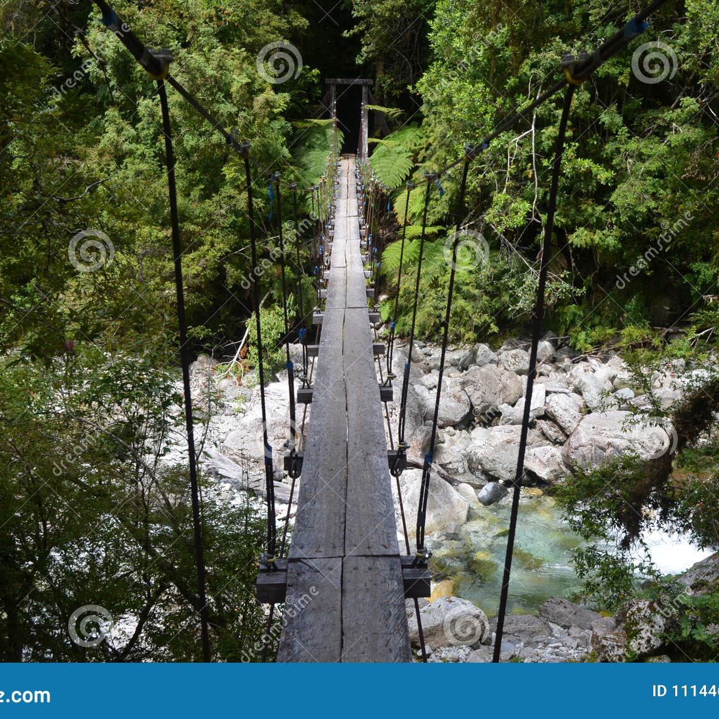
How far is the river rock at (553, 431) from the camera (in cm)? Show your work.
Edges: (541, 418), (562, 444)
Physical size: about 37.3 cm
Size in pixels = sqrt((562 - 541)^2 + (444 - 418)^2) = 33 px
Focal length: about 700 px
Distance from the camera = focal length * physical size / size in pixels = 700 * 37.3 / 33 = 791.2 cm
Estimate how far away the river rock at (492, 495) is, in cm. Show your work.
Edges: (479, 502), (504, 484)
Physical size: about 30.5 cm
Size in pixels = sqrt((504 - 479)^2 + (502 - 484)^2) = 31 px
Distance from the camera = focal length * physical size / size in pixels = 700 * 30.5 / 31 = 688.7 cm
